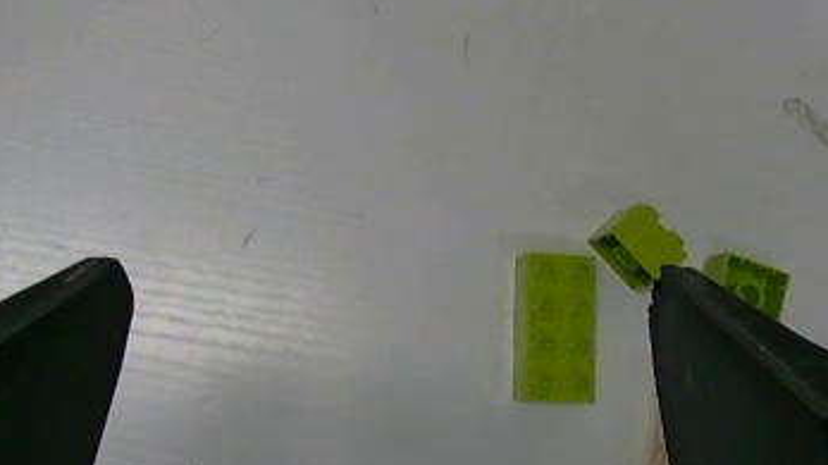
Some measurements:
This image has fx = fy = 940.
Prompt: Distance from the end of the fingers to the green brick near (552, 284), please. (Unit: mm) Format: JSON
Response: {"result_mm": 264}

